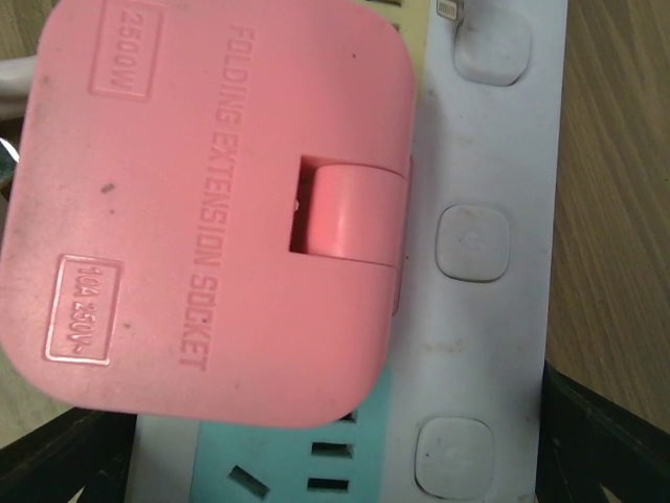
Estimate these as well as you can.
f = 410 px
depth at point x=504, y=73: 3.3 in
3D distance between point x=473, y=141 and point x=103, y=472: 3.5 in
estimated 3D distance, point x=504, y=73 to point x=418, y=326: 2.1 in
